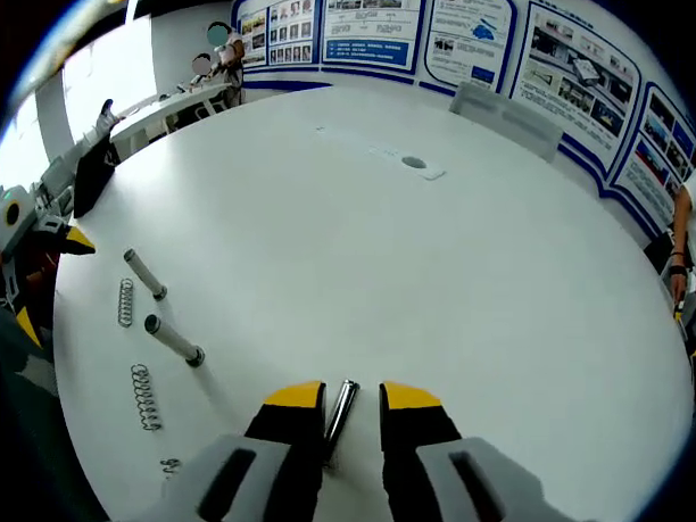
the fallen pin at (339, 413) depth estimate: 5 inches
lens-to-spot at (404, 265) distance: 8 inches
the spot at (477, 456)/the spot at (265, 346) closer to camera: the spot at (477, 456)
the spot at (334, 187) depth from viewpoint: 11 inches
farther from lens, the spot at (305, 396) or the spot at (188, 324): the spot at (188, 324)
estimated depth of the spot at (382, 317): 7 inches
